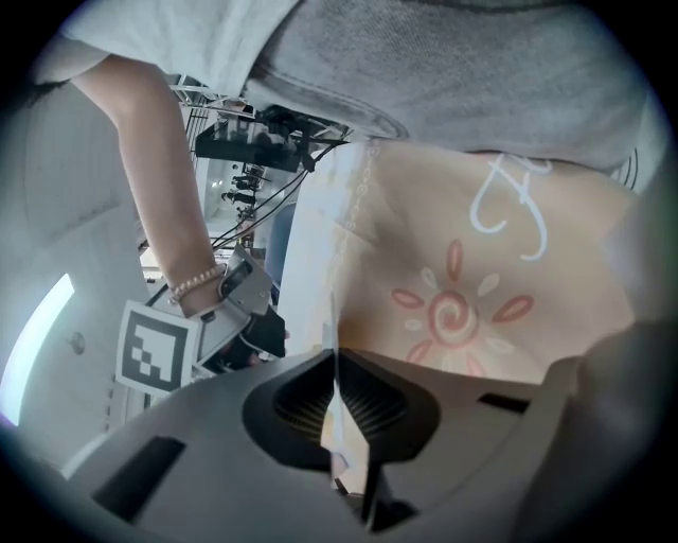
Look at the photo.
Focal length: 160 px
I want to know how far the spot at pixel x=227, y=308 is from the camera. [centimetres]
12.5 cm.
Check whether the distance from the camera to the beige cloth at pixel x=403, y=245 exceeds 20 cm. Reply YES or NO.
NO
Estimate depth: the spot at pixel x=260, y=270. [centimetres]
Depth: 15.9 cm.
How far off is the spot at pixel x=306, y=223 from whoever took this picture in centimetres?
The spot at pixel x=306, y=223 sits about 33.1 cm away.
